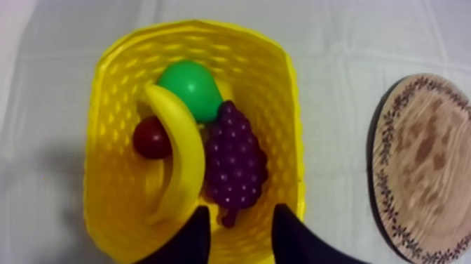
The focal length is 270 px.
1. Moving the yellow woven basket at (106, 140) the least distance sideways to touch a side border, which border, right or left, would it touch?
Left
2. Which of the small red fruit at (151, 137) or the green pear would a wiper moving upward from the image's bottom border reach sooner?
The small red fruit
